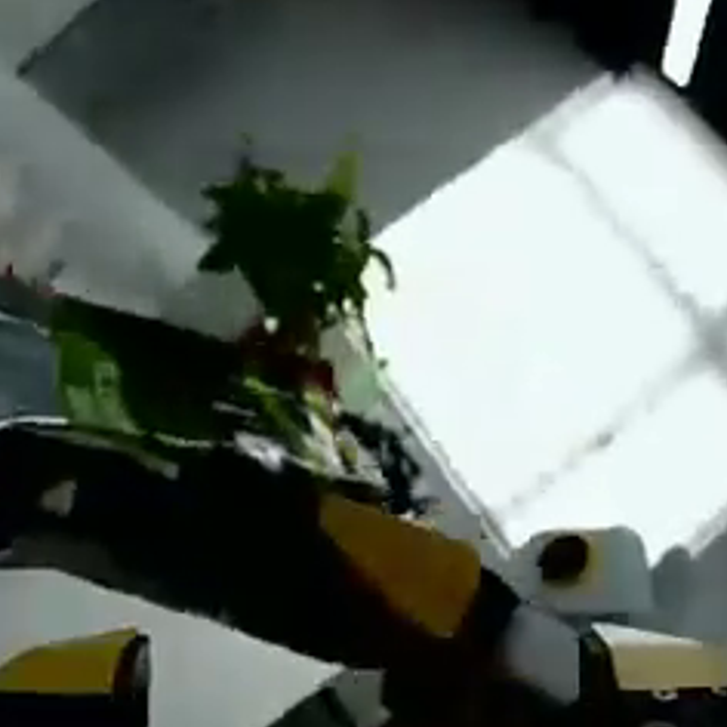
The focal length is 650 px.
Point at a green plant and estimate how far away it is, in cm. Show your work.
Location: (294, 241)
Endpoints: (237, 169), (363, 300)
Apparent span = sqrt((363 - 237)^2 + (300 - 169)^2) = 182 px
Physical span ≈ 31.5 cm
Depth = focal length * physical span / apparent span = 650 * 31.5 / 182 = 112.5 cm
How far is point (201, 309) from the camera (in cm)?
106.2
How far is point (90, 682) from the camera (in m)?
0.09
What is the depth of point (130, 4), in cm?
302.2
